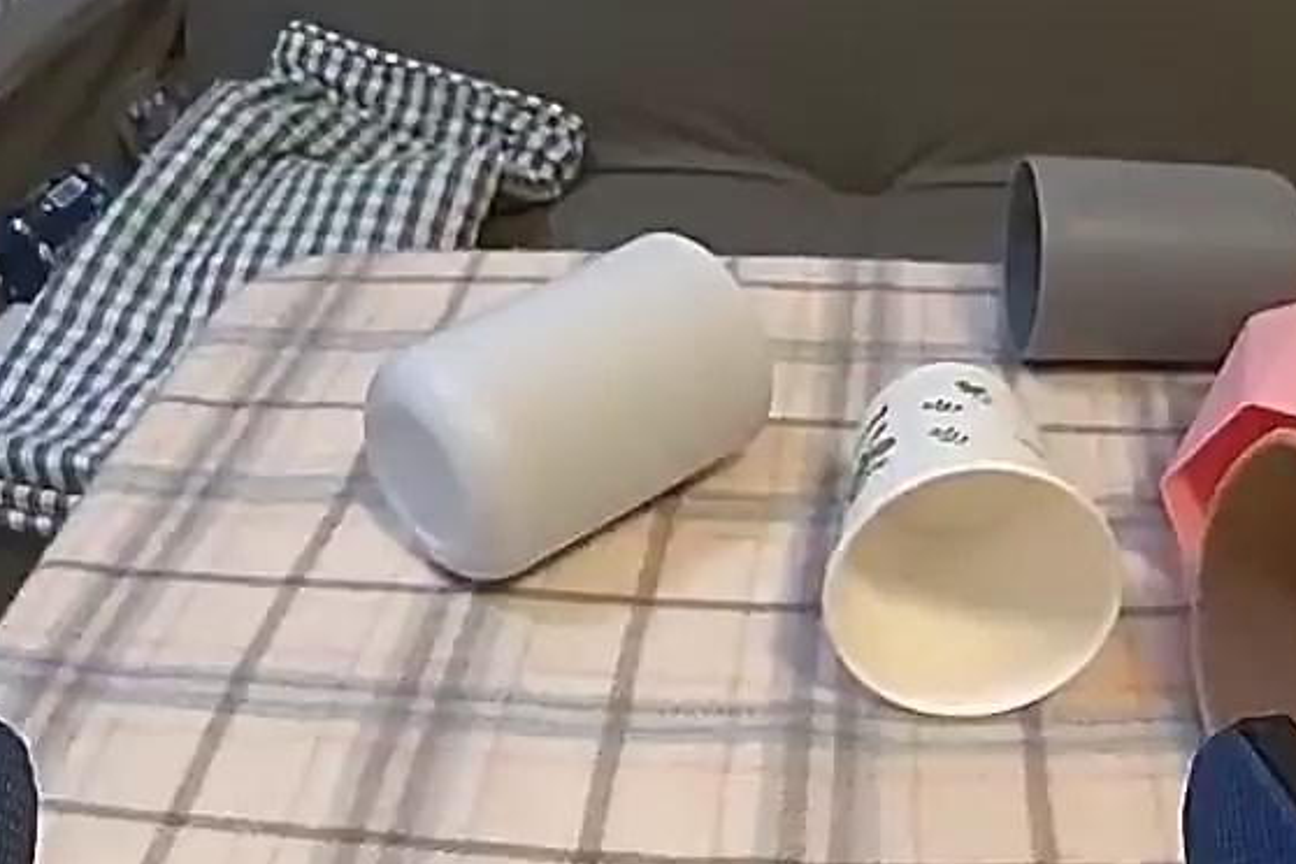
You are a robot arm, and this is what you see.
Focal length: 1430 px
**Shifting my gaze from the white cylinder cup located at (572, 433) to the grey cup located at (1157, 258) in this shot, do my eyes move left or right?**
Right

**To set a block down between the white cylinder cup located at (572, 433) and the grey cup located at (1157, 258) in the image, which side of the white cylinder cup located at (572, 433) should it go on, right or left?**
Right

